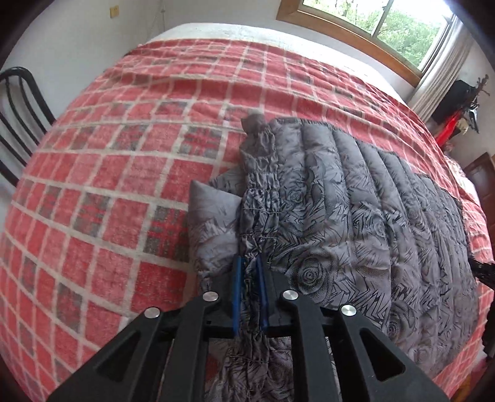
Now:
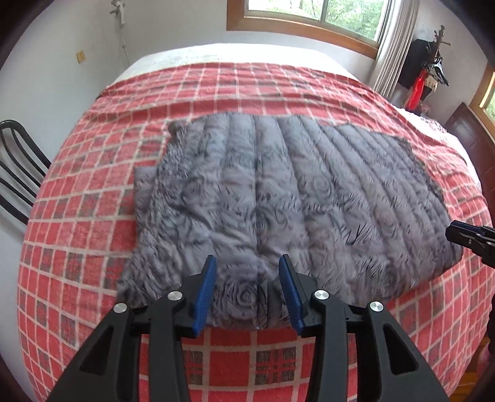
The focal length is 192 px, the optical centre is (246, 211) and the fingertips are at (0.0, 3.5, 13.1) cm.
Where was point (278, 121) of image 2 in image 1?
[380, 157]
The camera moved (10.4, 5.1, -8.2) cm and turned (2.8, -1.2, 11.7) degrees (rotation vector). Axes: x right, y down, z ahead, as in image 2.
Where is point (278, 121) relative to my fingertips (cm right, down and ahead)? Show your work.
In image 1: (380, 157)
Lens distortion: too large to triangulate
Depth by eye ≈ 24.9 cm
Right of the camera ≈ 4.5 cm
Down from the camera ≈ -12.8 cm
Offset = (right, down, depth) − fingertips = (4.5, -12.8, 24.9) − (0.0, 3.5, 13.1) = (4.5, -16.3, 11.8) cm
Between the fingers? no
